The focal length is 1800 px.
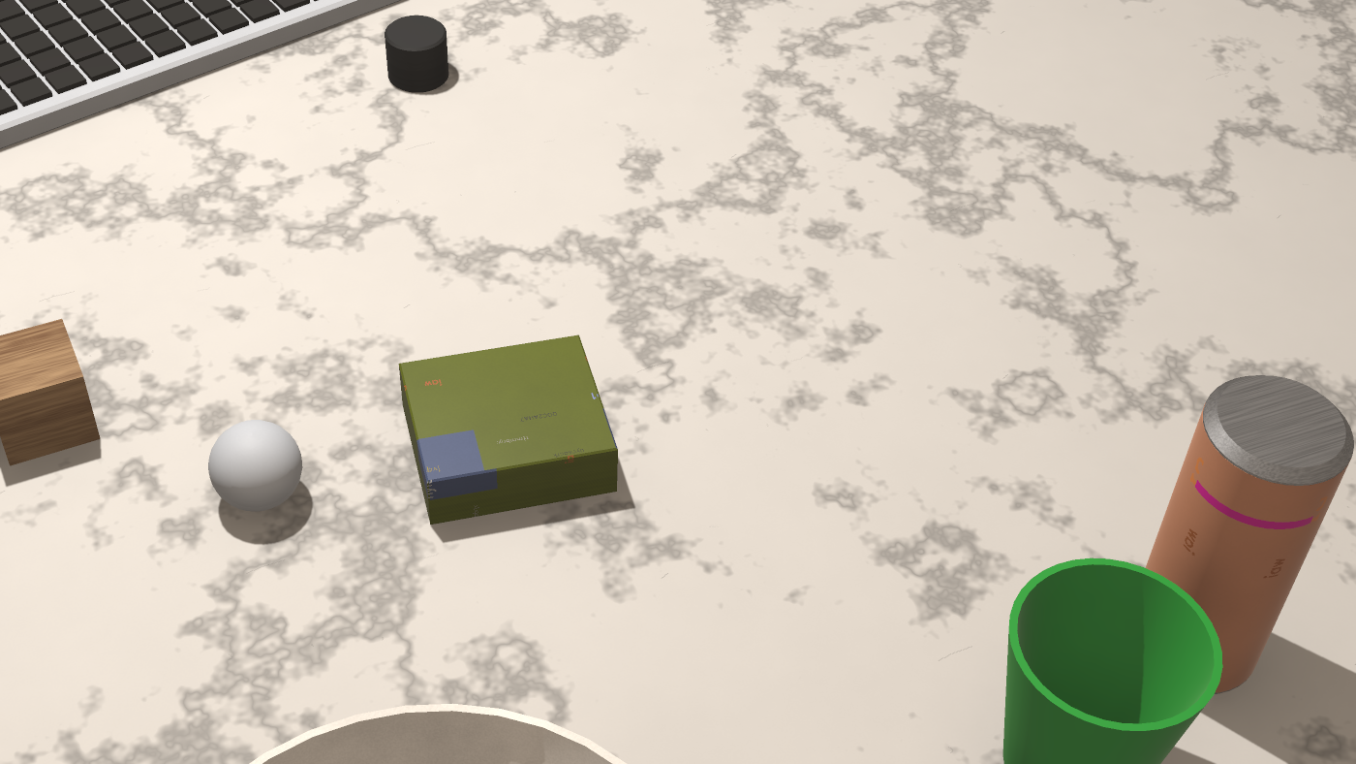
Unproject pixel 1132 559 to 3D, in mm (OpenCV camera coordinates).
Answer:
(193, 76, 764)

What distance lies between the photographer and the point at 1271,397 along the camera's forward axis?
0.65m

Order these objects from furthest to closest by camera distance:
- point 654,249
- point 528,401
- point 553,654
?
1. point 654,249
2. point 528,401
3. point 553,654

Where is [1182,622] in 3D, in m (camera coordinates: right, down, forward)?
(0.184, 0.088, 0.654)

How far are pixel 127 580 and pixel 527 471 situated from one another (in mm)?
168

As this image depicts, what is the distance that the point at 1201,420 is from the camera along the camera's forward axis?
64.5cm

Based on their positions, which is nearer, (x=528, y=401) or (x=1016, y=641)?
(x=1016, y=641)

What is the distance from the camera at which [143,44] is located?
0.97 m

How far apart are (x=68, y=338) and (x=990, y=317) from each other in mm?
424

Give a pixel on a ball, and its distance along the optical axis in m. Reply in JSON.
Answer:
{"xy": [255, 465], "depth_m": 0.735}

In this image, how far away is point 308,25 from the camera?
100.0 centimetres

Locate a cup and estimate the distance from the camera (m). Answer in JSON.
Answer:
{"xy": [1104, 665], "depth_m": 0.688}

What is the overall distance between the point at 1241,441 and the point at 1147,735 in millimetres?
108

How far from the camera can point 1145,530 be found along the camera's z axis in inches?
30.53

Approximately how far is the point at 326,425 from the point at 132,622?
12.7 cm

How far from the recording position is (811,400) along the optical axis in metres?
0.82

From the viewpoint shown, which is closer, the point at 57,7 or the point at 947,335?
the point at 947,335

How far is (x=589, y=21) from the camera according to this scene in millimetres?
1027

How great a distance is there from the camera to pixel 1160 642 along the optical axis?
0.67 meters
